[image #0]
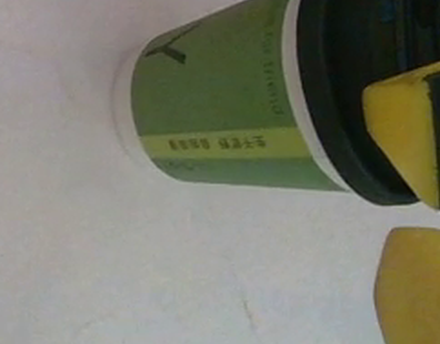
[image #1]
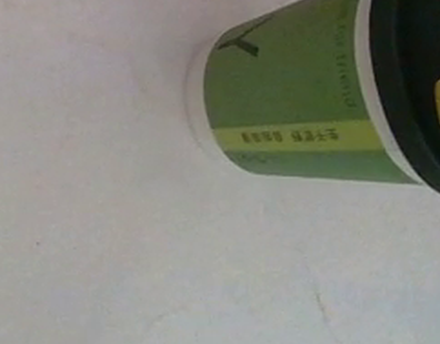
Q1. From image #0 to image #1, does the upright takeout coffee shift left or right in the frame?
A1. Right

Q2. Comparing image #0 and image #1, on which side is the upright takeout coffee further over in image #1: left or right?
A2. Right

